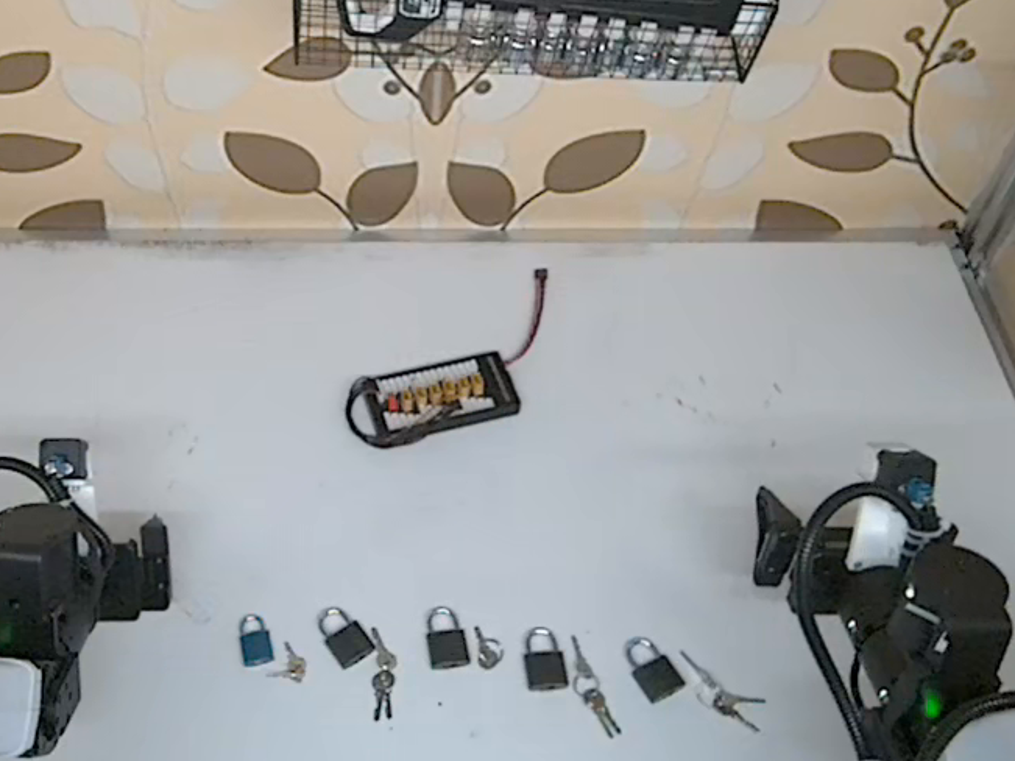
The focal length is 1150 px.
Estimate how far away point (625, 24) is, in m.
0.882
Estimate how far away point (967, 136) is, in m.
1.165
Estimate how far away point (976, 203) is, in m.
1.223
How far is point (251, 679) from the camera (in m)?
0.927
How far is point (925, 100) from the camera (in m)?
1.123
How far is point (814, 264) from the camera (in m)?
1.206
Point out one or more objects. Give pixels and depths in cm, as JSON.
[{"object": "black padlock", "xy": [546, 668], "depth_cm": 92.1}, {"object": "black padlock near open shackle", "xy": [446, 647], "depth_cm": 93.5}, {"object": "black padlock", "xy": [657, 676], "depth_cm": 91.9}, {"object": "red black lead wire", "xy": [541, 275], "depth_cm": 119.4}]
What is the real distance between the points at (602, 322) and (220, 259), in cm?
40.6
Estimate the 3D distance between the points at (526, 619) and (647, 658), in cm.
10.1
